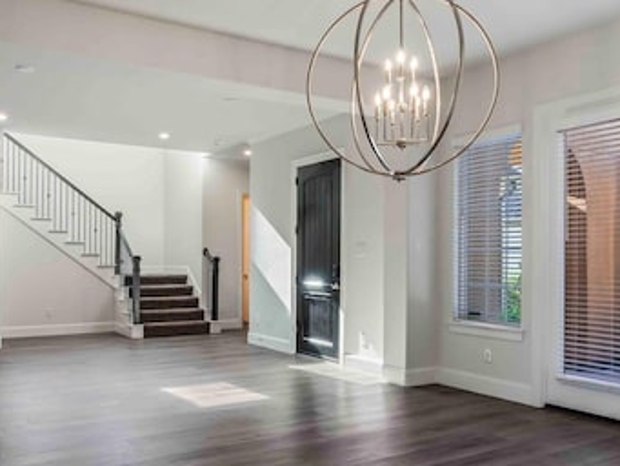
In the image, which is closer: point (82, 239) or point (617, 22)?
point (617, 22)

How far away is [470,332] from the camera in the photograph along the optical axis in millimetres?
5685

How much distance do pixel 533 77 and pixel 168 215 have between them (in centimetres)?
713

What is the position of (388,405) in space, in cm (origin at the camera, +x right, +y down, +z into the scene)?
(62, 140, 503)

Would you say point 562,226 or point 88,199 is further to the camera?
point 88,199

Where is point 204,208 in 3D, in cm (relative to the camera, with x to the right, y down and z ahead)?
(-180, -42, 1025)

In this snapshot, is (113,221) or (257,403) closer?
(257,403)

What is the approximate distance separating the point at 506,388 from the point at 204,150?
5905mm

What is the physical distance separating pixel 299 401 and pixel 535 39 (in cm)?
347

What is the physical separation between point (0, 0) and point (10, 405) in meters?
3.06

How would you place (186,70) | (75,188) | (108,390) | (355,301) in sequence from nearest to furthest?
(186,70), (108,390), (355,301), (75,188)

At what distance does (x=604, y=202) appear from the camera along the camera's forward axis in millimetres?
4724

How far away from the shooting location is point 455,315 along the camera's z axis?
5.83 metres

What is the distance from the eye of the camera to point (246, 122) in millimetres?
7472

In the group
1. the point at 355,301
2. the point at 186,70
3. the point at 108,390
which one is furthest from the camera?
the point at 355,301

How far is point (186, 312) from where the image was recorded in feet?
31.3

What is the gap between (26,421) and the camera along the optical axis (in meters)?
4.28

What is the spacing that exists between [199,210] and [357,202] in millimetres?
4532

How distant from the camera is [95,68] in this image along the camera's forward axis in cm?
438

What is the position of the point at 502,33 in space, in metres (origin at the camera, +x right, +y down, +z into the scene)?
(1.46, -1.53, 4.85)

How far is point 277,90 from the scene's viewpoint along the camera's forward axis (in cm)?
503

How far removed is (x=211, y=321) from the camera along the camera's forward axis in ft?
32.1

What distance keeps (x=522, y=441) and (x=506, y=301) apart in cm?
150
